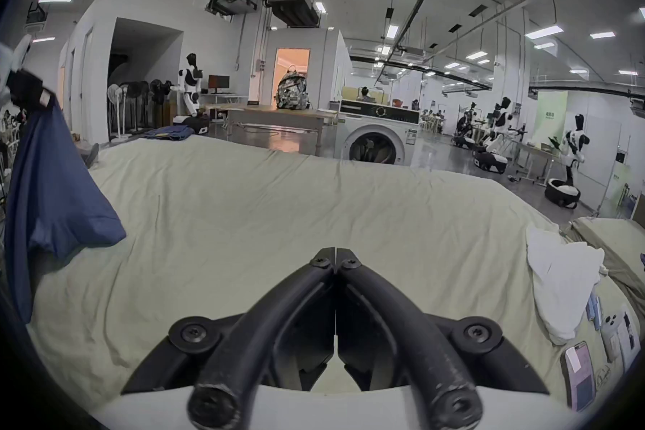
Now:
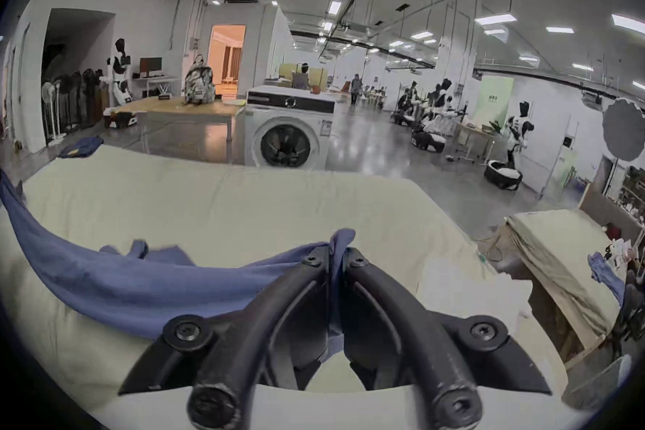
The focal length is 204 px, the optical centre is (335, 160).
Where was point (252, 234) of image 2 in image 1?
[388, 204]
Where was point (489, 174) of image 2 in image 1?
[549, 192]
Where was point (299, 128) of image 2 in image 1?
[387, 137]
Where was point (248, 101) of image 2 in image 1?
[341, 109]
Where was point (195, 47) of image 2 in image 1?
[262, 69]
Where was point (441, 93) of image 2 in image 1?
[502, 112]
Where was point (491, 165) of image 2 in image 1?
[551, 183]
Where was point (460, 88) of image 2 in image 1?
[518, 107]
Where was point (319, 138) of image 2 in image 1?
[404, 147]
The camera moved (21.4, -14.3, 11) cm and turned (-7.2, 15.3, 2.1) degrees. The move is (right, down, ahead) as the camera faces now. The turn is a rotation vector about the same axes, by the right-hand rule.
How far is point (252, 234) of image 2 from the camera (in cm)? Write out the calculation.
Match in image 1: (388, 204)
Lens distortion: too large to triangulate
Depth ≈ 48.2 cm
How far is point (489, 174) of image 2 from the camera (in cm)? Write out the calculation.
Match in image 1: (549, 192)
Lens distortion: too large to triangulate
Depth ≈ 296.5 cm
